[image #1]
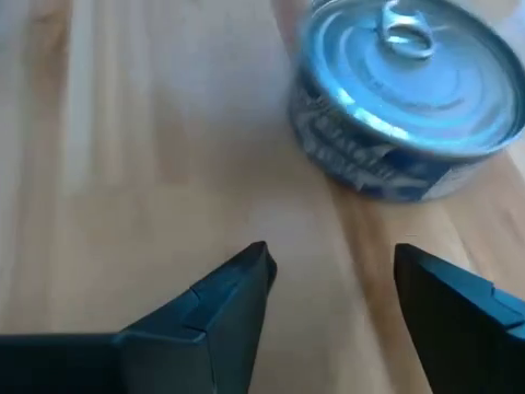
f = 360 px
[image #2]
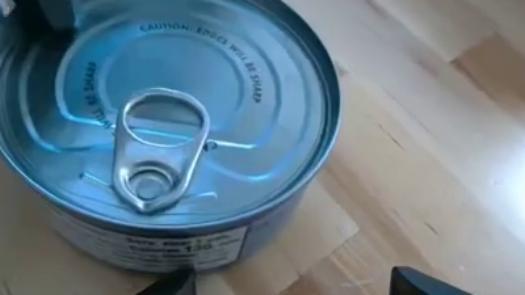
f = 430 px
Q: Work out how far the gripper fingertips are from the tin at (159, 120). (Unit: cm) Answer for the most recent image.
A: My estimate: 5.5 centimetres.
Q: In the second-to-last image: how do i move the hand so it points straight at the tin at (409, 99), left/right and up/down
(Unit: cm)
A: That's 2.4 centimetres to the right and 4.5 centimetres up.
